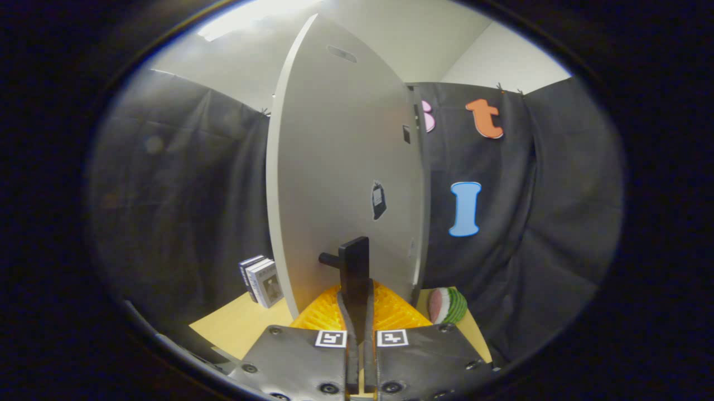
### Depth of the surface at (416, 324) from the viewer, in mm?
77 millimetres

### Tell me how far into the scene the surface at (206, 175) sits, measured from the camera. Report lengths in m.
0.678 metres

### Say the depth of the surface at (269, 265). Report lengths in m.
0.695 metres

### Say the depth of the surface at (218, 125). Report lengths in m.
0.677 metres

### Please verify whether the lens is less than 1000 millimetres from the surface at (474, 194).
Yes

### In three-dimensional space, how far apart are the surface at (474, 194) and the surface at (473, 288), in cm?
55.6 centimetres

